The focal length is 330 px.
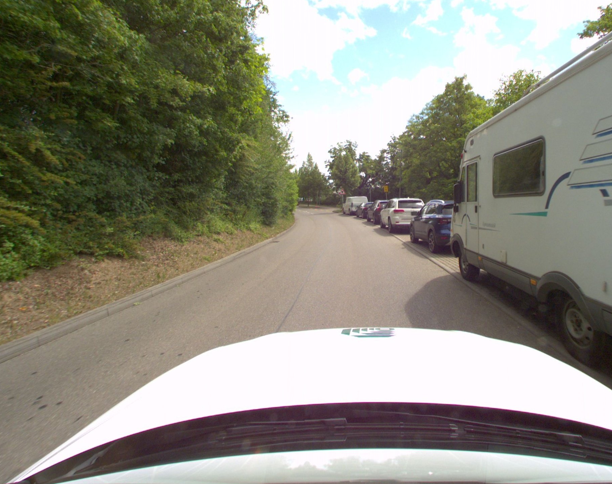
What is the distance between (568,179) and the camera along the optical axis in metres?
2.57

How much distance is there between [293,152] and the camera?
59.5ft

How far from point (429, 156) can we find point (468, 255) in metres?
20.4

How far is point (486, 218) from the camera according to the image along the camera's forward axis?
4450 mm

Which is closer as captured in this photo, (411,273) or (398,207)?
(411,273)

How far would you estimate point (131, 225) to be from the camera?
24.9ft

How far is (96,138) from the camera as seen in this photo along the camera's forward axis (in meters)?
6.80

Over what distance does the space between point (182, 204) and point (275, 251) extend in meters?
3.31

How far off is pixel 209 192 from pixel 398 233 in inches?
342

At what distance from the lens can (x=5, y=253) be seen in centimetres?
543

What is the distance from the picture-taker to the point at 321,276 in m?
7.42

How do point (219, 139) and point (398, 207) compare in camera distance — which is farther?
point (398, 207)

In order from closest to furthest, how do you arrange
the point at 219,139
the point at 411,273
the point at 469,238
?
the point at 469,238
the point at 411,273
the point at 219,139

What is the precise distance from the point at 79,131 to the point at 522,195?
7.40m

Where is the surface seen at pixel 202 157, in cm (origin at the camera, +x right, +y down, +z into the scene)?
(-302, -256, 1035)

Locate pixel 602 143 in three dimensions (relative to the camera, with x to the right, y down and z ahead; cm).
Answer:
(233, -74, 213)

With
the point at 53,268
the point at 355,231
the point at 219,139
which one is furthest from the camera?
the point at 355,231

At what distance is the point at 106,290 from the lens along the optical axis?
20.2 ft

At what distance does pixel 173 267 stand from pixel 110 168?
248 cm

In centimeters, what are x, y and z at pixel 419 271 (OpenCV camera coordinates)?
(256, 65, 706)

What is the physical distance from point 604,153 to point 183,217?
10340mm

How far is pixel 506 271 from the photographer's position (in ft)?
12.7

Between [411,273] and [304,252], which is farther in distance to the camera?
[304,252]
